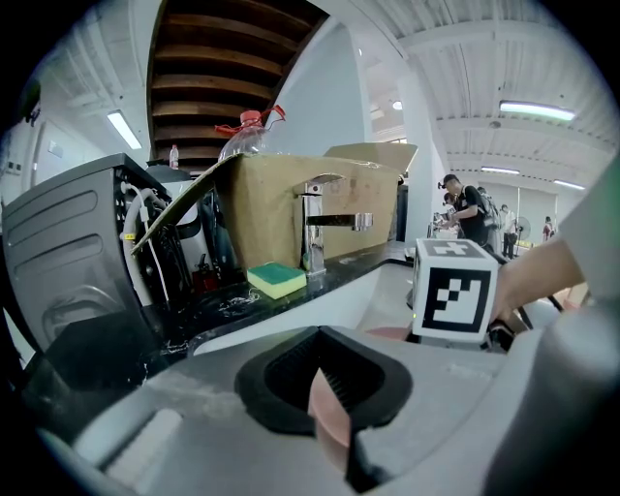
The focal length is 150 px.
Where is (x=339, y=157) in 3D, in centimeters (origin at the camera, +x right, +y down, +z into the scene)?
(14.6, -53.1, 73.6)

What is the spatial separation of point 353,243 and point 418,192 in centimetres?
125.1

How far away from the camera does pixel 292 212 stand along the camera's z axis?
280mm

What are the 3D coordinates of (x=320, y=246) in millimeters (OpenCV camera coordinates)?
(12, -9, 269)

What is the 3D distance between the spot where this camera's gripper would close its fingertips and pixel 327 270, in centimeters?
19.1

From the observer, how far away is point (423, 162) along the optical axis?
40.69 inches

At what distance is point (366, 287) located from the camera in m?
0.315

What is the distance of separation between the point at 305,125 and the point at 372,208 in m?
1.116

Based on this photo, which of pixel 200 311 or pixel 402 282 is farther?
pixel 402 282

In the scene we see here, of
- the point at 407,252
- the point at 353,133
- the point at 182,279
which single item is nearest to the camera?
the point at 407,252

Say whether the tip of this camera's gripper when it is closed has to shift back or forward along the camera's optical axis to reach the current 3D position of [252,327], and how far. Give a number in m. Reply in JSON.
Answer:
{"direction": "forward", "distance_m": 0.058}

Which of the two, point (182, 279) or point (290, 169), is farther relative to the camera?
point (182, 279)

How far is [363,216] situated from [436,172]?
1558mm

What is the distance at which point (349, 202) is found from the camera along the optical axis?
36.0cm

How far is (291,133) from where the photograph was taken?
3.830 feet

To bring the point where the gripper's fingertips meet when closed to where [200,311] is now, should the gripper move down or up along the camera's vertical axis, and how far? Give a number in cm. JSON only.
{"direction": "down", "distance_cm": 2.7}

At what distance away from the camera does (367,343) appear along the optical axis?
0.239 feet

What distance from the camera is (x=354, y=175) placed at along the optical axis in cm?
33.6

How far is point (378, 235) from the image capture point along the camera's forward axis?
514 mm

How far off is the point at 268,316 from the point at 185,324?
0.106 meters

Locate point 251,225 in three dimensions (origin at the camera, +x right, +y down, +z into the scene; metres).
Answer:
(-0.124, -0.052, 0.277)

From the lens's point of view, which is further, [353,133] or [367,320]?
[353,133]

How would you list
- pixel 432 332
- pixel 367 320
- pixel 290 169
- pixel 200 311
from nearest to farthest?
1. pixel 432 332
2. pixel 200 311
3. pixel 290 169
4. pixel 367 320

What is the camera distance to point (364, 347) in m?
0.069

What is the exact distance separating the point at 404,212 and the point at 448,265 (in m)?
1.572

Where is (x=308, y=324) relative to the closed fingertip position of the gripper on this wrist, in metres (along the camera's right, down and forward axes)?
(-0.016, 0.065, 0.113)

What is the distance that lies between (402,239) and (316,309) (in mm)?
1506
